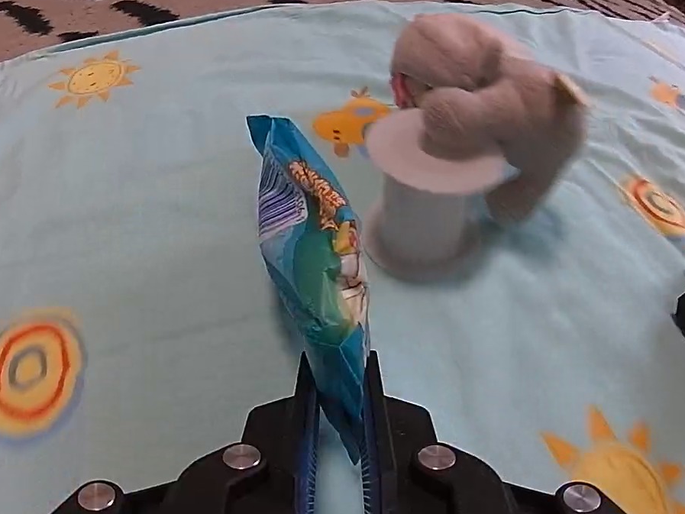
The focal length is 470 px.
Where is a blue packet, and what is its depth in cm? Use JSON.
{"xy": [308, 220], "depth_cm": 10.6}
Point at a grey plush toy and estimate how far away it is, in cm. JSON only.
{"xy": [477, 85], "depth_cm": 15.6}
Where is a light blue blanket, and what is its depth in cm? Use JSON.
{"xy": [11, 292], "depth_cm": 14.6}
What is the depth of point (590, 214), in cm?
19.8
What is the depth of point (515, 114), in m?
0.138
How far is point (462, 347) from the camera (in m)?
0.148
